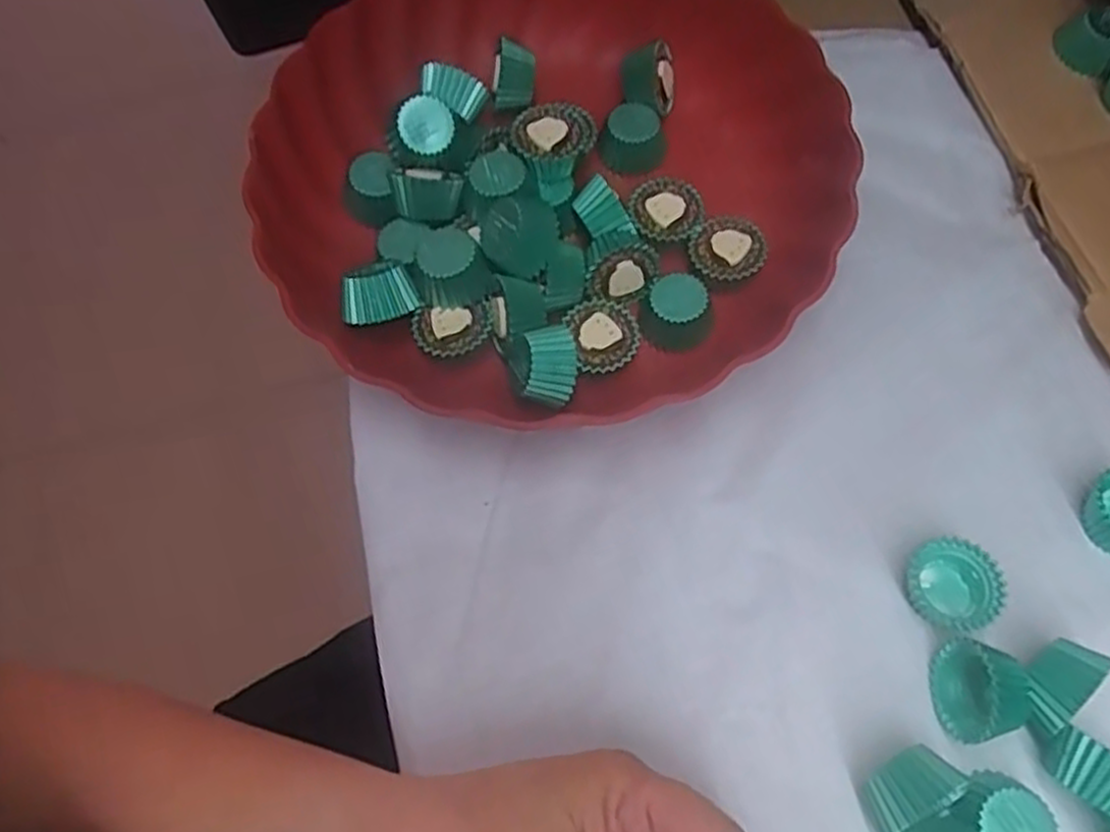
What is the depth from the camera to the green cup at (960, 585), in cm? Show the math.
Opposite edges: (903, 585), (1005, 585)
Physical size across the line of sight ≈ 3.7 cm
Apparent size = 1005 - 903 = 102 px
Focal length ≈ 810 px
Distance from the camera = focal length · physical size / apparent size = 810 · 3.7 / 102 = 29.4 cm
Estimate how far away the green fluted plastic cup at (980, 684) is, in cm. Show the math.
Opposite edges: (973, 639), (973, 745)
Physical size across the line of sight ≈ 3.6 cm
Apparent size = 745 - 639 = 106 px
Distance from the camera = focal length · physical size / apparent size = 810 · 3.6 / 106 = 27.5 cm
